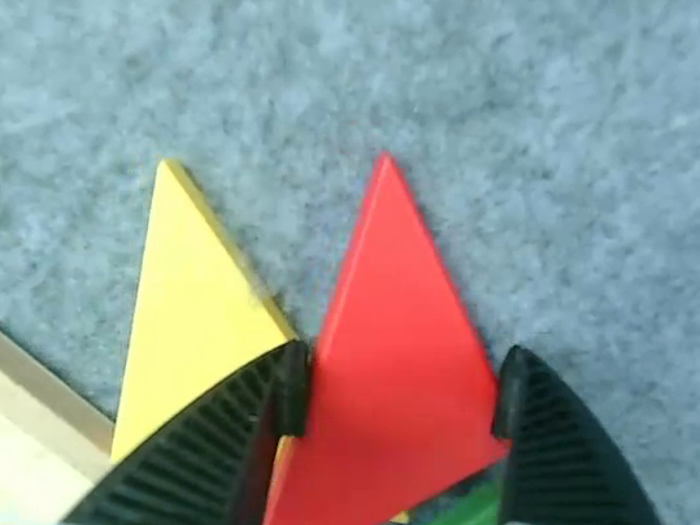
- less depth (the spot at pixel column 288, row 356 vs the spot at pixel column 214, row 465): the spot at pixel column 214, row 465
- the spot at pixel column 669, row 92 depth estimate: 0.103 m
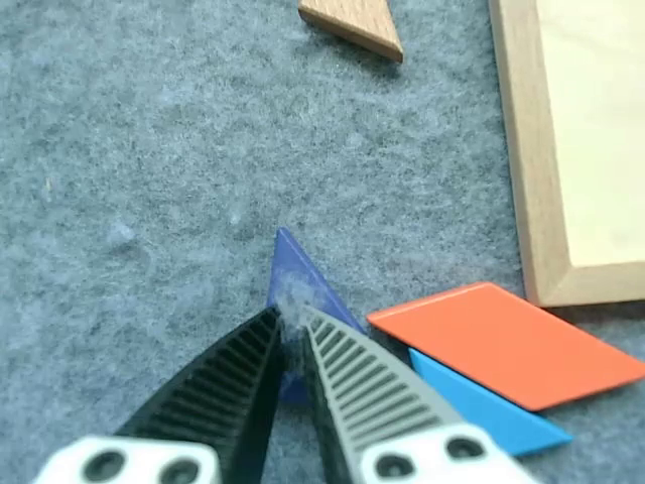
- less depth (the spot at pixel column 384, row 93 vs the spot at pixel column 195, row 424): the spot at pixel column 195, row 424
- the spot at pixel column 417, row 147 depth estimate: 0.132 m
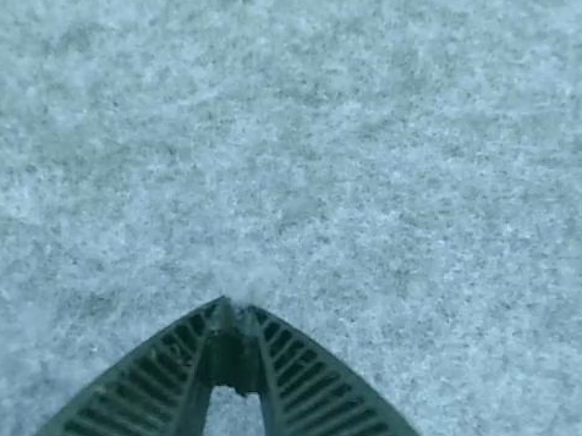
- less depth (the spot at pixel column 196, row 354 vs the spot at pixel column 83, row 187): the spot at pixel column 196, row 354
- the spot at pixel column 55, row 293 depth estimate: 0.137 m
